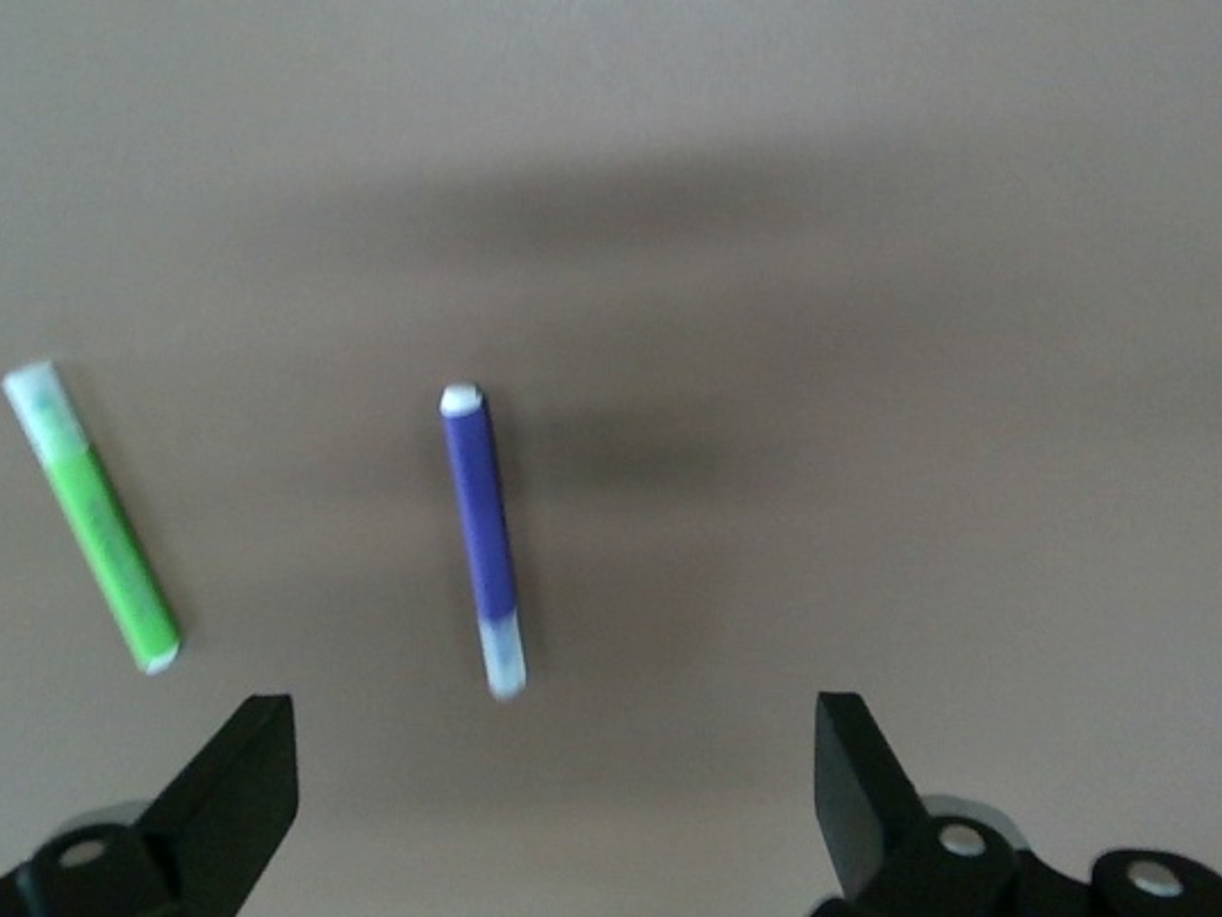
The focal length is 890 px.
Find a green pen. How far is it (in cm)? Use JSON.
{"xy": [37, 392], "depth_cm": 32.1}
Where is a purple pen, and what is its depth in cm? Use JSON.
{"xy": [465, 415], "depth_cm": 31.9}
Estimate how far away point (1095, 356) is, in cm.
31.4
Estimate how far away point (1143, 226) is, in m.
0.297
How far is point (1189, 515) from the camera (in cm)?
33.6
